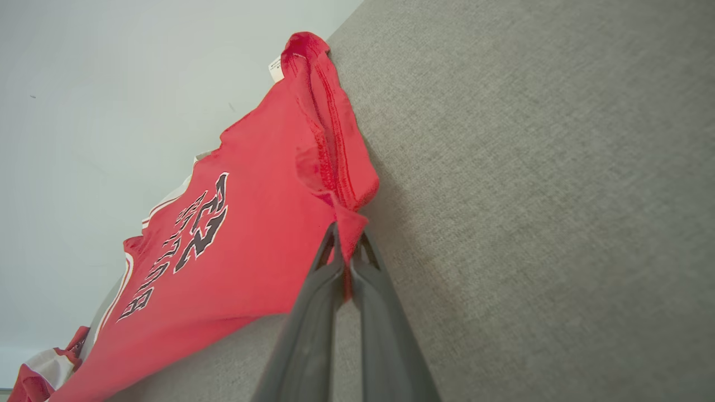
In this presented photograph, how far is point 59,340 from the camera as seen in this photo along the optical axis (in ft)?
2.79

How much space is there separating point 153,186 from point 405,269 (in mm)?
648

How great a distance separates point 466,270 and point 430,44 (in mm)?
151

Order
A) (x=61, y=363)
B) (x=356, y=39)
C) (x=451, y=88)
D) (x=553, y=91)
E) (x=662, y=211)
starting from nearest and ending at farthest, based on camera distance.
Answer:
(x=662, y=211), (x=553, y=91), (x=451, y=88), (x=356, y=39), (x=61, y=363)

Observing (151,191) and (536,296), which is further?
(151,191)

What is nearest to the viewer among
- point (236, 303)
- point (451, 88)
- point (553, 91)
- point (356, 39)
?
point (553, 91)

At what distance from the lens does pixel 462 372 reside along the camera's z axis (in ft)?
0.33

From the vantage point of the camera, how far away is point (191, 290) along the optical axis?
0.690 ft

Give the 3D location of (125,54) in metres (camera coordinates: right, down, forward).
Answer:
(-0.364, -0.264, 0.413)

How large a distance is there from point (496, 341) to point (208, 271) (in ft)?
0.66

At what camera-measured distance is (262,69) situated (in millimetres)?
477

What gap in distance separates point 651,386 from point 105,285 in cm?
103.4

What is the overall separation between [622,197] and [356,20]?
294mm

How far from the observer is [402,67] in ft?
0.60

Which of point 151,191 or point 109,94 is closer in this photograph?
point 109,94

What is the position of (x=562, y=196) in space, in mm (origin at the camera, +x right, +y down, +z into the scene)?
(77, -9, 100)

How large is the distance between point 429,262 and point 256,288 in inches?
4.30

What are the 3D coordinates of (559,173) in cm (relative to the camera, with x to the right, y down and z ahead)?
(7.8, -1.9, 10.3)

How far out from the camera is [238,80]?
18.92 inches

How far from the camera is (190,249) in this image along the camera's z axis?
250 mm

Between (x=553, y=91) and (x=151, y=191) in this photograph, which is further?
(x=151, y=191)

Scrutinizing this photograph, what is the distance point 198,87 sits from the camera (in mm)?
472

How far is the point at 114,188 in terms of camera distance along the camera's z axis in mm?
560
